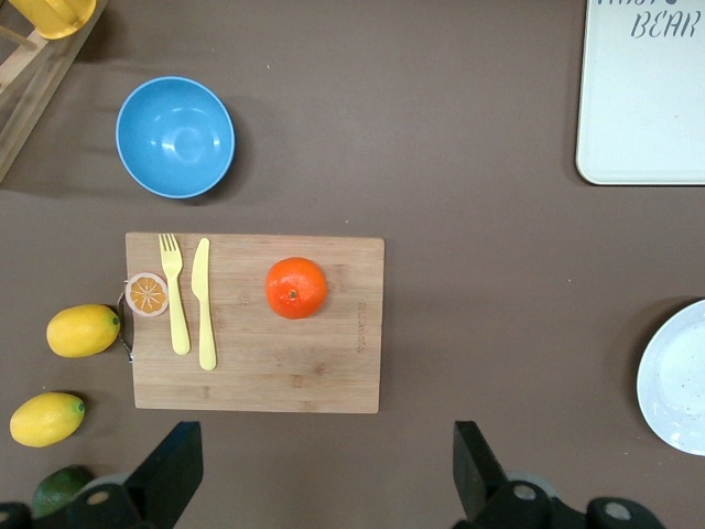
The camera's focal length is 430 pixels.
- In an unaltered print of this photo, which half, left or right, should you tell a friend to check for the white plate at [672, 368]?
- Right
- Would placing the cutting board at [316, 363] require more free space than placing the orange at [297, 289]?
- Yes
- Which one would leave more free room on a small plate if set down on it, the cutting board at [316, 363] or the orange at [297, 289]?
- The orange
